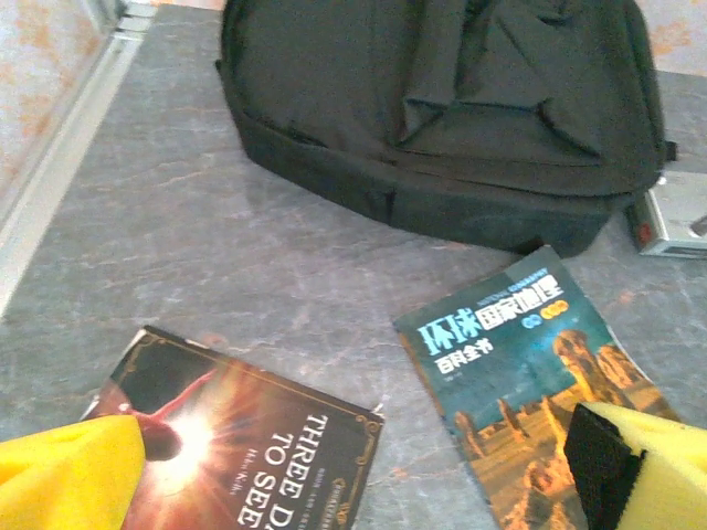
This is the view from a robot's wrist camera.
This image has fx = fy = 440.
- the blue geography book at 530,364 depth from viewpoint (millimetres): 360
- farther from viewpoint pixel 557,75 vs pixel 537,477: pixel 557,75
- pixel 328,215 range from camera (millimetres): 424
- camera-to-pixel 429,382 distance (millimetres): 357
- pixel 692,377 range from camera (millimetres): 376
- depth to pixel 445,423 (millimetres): 344
